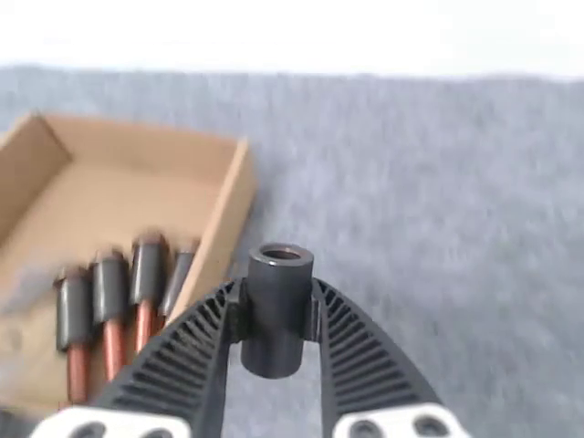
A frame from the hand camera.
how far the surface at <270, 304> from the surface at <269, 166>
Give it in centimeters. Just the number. 18.6
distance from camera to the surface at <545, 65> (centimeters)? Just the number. 35.3
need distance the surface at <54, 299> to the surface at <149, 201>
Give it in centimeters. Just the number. 8.4
